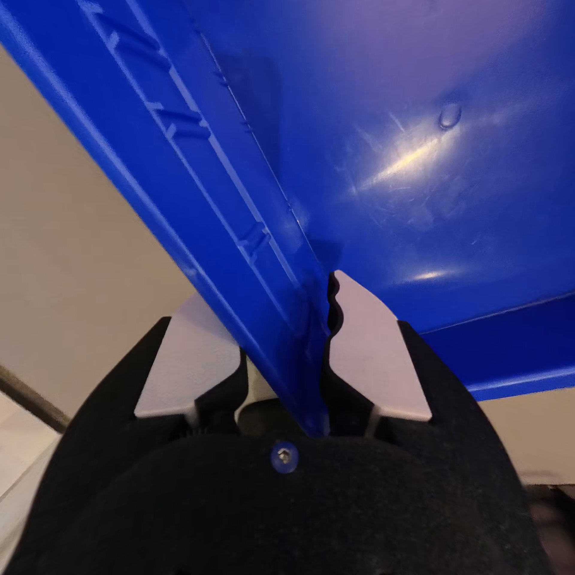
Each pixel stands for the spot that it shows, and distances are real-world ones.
The distance separating pixel <399, 175> and pixel <517, 89> is roughly 5.8 cm.
The distance separating pixel <17, 234> and pixel <318, 272> is roughly 24.3 cm.
The distance separating pixel <236, 511> and pixel <418, 343> is roughly 7.0 cm.
Looking through the camera, pixel <17, 234> is about 19.4 cm away.
The camera is separated from pixel <517, 89> by 11.2 cm.
The distance between the camera and pixel <368, 300> comes out to 10.3 cm.
